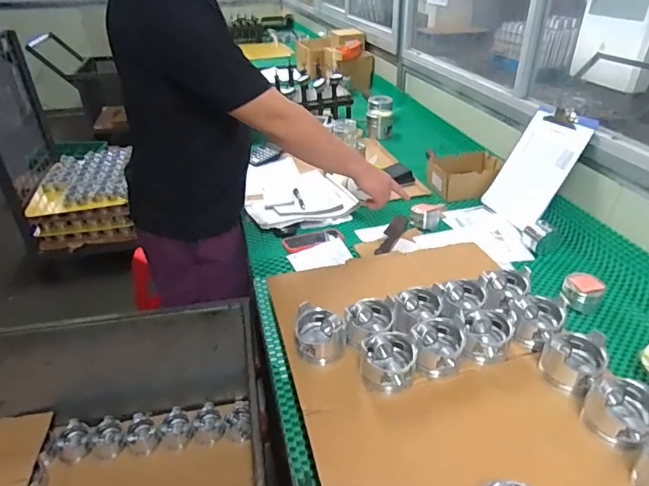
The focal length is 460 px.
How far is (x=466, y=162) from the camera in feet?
5.478

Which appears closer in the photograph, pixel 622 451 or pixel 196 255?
pixel 622 451

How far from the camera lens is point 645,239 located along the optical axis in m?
1.148

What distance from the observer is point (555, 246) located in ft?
4.140

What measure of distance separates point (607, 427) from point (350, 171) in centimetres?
76.8

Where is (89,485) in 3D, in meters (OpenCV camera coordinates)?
(-0.669, 0.692, 1.298)

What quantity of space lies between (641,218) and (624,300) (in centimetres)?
22.2

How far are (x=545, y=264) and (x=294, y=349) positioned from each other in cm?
78.1

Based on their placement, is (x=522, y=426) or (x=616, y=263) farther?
(x=616, y=263)

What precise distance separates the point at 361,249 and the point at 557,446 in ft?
2.286

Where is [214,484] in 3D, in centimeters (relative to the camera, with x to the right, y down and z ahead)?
(-32.2, 71.1, 133.8)

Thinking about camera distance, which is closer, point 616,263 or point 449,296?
point 449,296

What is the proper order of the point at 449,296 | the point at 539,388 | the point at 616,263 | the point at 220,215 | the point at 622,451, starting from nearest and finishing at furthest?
the point at 622,451 < the point at 539,388 < the point at 449,296 < the point at 616,263 < the point at 220,215

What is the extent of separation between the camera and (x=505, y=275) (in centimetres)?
94.7

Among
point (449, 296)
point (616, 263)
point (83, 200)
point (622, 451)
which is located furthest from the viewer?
point (83, 200)

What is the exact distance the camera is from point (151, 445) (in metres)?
1.372

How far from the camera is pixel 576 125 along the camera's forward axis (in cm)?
127.0

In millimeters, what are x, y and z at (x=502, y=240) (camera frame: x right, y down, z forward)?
(514, -7, 1316)

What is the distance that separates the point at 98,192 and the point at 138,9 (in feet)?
6.056

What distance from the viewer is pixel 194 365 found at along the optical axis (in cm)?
145.6

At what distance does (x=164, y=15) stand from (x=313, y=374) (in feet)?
2.860

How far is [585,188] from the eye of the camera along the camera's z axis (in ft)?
4.230

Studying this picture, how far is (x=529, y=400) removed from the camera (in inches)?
28.84
